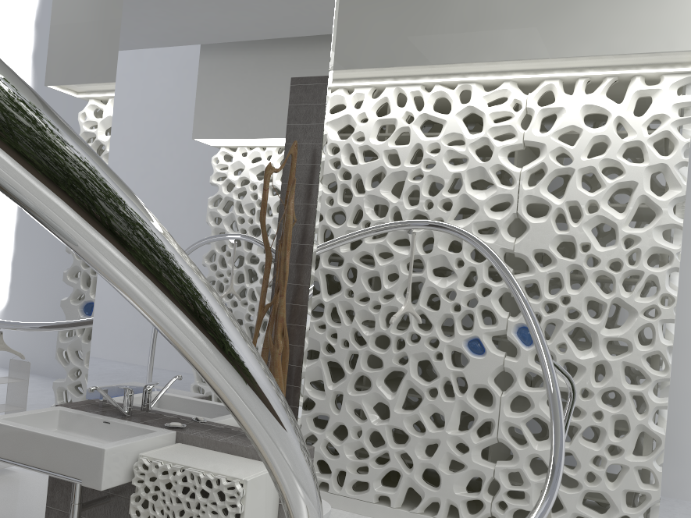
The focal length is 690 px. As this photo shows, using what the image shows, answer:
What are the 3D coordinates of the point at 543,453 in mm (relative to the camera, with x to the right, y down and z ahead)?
(1277, 1255, 4433)

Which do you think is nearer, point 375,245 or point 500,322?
point 500,322

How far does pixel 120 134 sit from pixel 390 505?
10.4 ft

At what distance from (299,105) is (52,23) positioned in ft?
13.9

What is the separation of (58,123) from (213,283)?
2.50 m

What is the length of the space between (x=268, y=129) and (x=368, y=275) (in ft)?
7.83

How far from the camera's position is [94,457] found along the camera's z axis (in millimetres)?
2431

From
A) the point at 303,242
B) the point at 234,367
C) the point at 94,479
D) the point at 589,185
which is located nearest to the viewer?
the point at 234,367

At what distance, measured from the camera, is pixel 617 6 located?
13.3ft

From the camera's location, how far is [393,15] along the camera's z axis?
465 cm

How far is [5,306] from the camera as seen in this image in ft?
32.3

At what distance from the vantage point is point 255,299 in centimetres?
280

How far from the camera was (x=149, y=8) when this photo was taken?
314 centimetres

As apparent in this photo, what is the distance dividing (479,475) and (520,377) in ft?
2.38

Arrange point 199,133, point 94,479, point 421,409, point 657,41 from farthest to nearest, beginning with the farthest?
point 421,409 > point 657,41 > point 199,133 > point 94,479

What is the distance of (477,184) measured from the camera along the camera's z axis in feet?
19.4

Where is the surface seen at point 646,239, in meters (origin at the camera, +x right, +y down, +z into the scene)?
(1.85, -0.12, 4.27)

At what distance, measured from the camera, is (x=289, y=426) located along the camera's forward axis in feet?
2.59

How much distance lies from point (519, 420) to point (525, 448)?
18 cm

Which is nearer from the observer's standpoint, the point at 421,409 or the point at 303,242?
the point at 303,242

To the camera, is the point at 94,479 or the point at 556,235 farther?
the point at 556,235

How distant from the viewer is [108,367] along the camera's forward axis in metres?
3.10

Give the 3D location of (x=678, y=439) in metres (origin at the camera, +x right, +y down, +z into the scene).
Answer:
(2.96, 1.61, 6.13)
